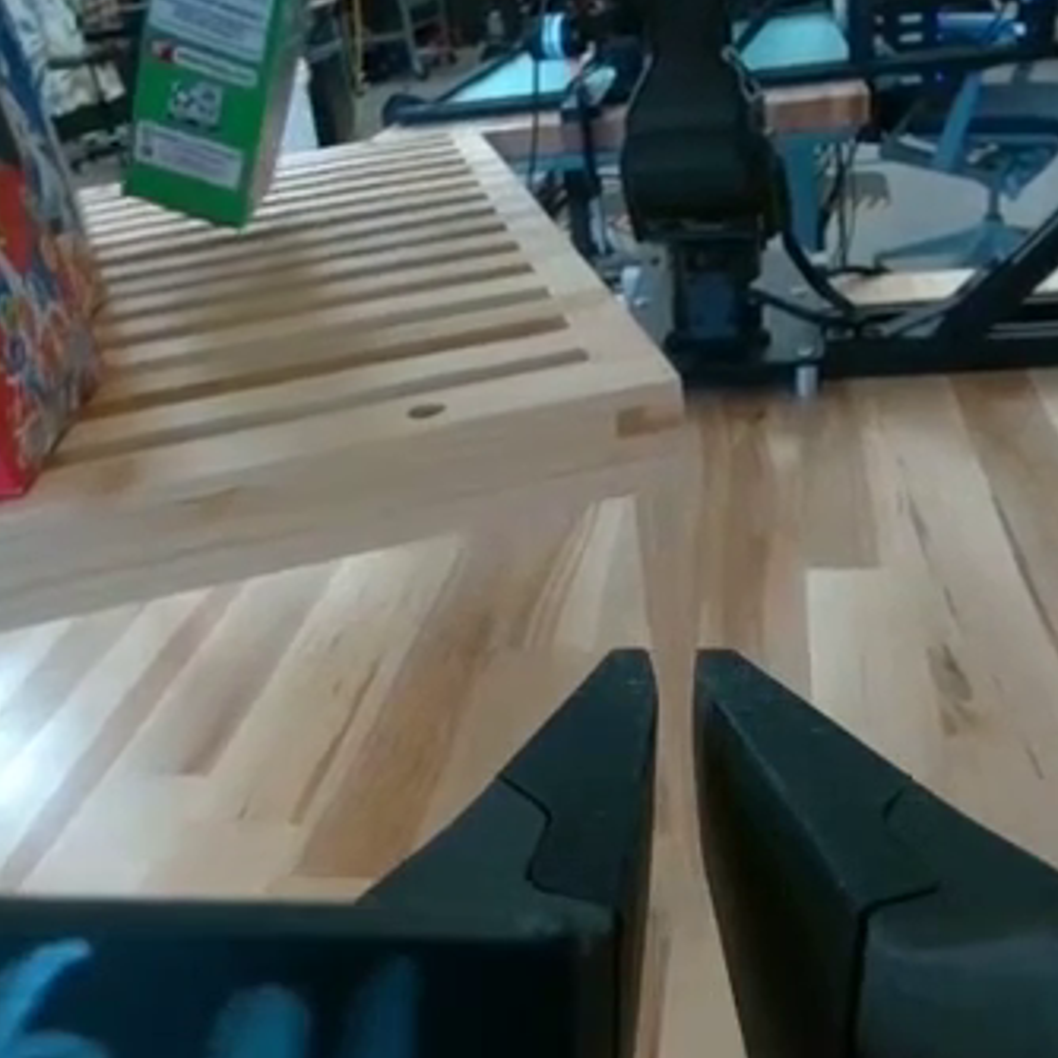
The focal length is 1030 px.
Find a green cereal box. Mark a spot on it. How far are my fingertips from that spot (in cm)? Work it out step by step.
Where the fingertips would meet: pixel (685, 702), depth: about 11.0 cm
Green cereal box: pixel (226, 1), depth: about 32.9 cm
Ahead = object depth - fingertip depth = 32.9 - 11.0 = 21.9 cm
Right of the fingertips: about -12.7 cm
Down from the fingertips: about -18.7 cm
Distance = sqrt(ahead^2 + right^2 + down^2) = sqrt(21.9^2 + (-12.7)^2 + (-18.7)^2) = 31.5 cm
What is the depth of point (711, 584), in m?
0.446
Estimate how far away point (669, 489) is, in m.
0.238
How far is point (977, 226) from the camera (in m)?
2.830
